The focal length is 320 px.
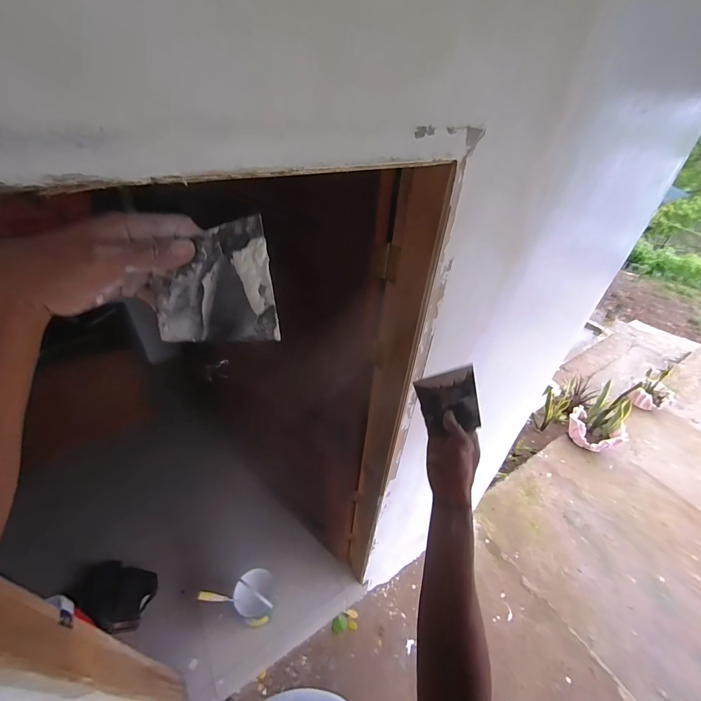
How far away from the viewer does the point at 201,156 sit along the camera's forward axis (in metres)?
0.290

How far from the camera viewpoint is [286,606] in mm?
1417

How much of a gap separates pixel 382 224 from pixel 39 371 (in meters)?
2.018

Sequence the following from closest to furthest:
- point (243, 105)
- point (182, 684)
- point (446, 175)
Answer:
point (243, 105)
point (446, 175)
point (182, 684)

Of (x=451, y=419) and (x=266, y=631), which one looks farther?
(x=266, y=631)

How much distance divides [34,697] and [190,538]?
0.970 m

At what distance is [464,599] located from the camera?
1.259ft

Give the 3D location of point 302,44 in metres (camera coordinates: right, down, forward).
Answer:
(-0.043, -0.273, 0.289)

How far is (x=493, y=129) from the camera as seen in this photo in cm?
45.3

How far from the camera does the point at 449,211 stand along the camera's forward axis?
49.0 cm

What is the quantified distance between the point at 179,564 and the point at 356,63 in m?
1.873

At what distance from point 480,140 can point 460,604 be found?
0.592m

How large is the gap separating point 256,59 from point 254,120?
0.142 ft

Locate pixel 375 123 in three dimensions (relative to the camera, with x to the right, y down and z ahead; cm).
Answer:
(2.7, -24.9, 35.5)

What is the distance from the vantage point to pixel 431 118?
386 millimetres

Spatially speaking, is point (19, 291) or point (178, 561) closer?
point (19, 291)

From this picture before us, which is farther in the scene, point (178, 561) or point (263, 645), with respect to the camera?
point (178, 561)

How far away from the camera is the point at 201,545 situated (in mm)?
1509

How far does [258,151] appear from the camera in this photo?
0.311 meters

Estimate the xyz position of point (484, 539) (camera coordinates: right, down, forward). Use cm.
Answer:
(74.5, 105.3, 179.8)

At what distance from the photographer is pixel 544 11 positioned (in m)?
0.402

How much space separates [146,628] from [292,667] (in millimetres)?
625

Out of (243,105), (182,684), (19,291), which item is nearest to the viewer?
(19,291)
